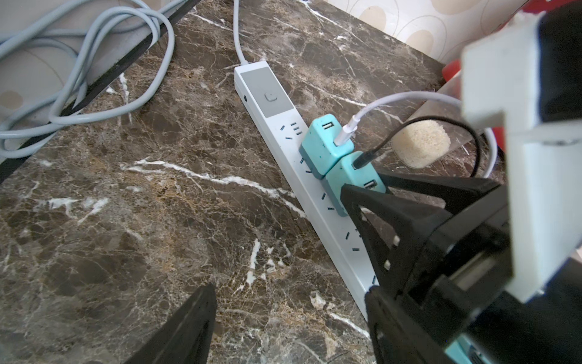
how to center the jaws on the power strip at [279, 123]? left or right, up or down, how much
0.4 inches left and 1.6 inches up.

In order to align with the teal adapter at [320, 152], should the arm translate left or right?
For the teal adapter at [320, 152], it's right.

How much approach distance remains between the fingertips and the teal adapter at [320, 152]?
4.4 inches forward.

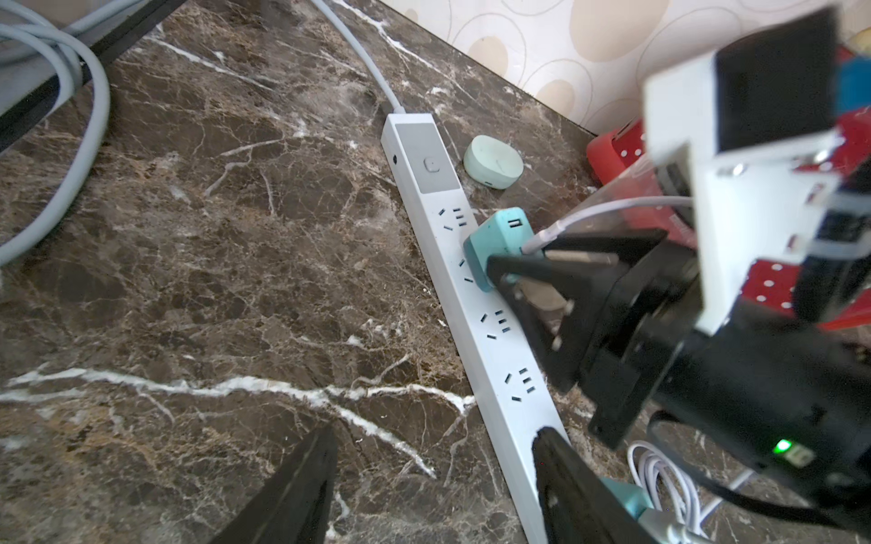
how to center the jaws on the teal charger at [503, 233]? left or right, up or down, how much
1.8 inches right and 0.8 inches up.

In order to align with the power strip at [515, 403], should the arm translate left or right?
For the power strip at [515, 403], it's right.

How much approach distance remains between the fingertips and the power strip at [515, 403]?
3.4 inches forward.

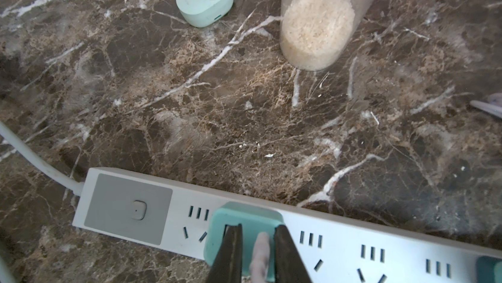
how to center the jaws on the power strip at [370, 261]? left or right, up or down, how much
3.0 inches right and 2.1 inches down.

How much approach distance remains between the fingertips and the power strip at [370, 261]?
0.8 inches forward.

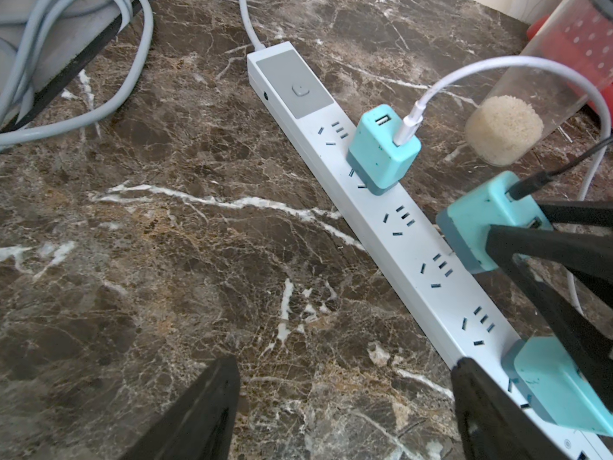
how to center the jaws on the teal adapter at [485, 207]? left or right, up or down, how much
2.9 inches right and 0.9 inches up.

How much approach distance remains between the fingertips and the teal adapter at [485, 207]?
2.8 inches forward.

